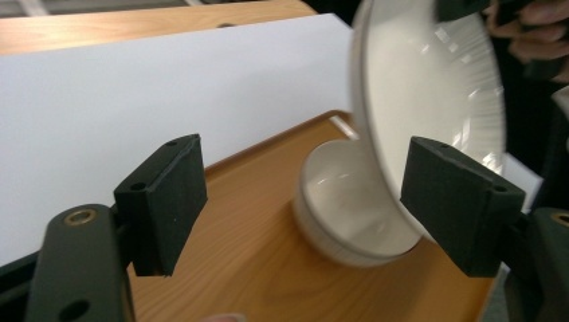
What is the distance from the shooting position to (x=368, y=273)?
10.69 inches

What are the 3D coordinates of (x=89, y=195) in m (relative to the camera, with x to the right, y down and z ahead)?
(-0.161, 0.028, 0.239)

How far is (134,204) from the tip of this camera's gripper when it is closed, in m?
0.06

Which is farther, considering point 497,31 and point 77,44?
point 77,44

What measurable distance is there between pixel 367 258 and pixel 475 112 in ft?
0.58

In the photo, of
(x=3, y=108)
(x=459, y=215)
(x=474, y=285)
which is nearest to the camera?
(x=459, y=215)

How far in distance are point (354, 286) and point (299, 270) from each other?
53 mm

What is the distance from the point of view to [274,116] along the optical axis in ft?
1.21

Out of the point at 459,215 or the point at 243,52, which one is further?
the point at 243,52

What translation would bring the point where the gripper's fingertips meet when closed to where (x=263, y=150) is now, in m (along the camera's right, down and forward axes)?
(-0.028, -0.007, 0.215)

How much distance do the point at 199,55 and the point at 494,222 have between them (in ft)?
1.31

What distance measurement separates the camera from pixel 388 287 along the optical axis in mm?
269

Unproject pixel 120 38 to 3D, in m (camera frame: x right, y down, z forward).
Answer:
(-0.227, -0.170, 0.399)

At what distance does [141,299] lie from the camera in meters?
0.20

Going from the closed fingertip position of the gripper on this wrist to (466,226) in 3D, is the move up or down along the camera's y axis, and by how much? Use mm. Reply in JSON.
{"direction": "down", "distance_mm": 22}

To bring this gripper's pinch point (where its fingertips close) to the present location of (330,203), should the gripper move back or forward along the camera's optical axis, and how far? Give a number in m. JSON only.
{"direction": "forward", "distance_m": 0.119}

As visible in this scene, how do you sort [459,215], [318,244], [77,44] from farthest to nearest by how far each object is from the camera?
[77,44] > [318,244] > [459,215]

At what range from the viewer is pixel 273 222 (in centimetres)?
27.3

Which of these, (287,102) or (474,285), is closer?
(474,285)

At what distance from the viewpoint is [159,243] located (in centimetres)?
7.4

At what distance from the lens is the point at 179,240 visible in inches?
3.35

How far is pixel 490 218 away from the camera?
0.07 meters

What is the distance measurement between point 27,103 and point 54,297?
0.31 metres

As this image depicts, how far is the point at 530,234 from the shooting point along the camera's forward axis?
0.07m

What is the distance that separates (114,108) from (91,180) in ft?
0.29

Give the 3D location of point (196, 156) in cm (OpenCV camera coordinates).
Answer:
(-3.0, -0.2, 9.8)

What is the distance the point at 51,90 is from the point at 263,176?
0.23 metres
